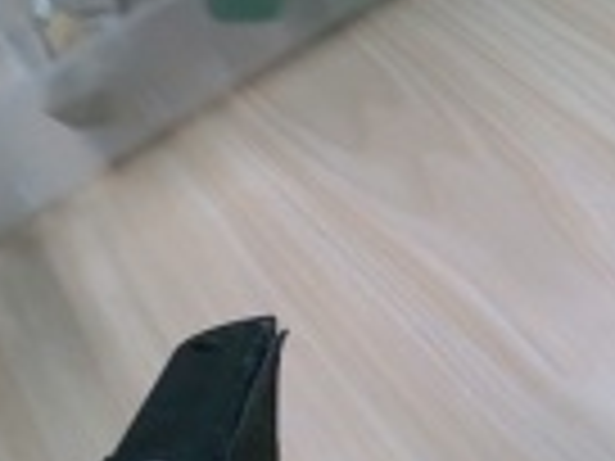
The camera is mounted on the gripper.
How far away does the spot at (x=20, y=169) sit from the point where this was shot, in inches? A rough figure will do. 13 in.
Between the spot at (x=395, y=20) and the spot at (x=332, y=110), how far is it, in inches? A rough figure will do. 2 in.
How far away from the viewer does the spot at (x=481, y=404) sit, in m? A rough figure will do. 0.24 m.
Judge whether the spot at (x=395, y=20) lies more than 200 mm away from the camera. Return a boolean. True
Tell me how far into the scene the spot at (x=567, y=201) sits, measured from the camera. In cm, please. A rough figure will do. 28 cm.
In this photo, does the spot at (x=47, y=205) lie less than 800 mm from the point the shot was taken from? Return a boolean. True
